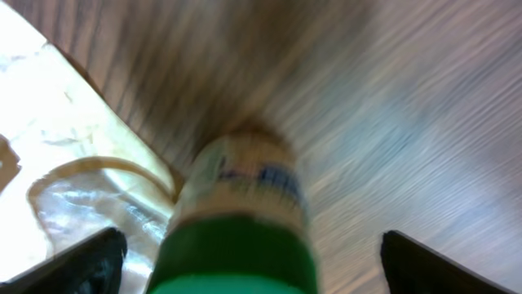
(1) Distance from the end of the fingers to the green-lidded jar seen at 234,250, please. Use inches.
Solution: 0.7
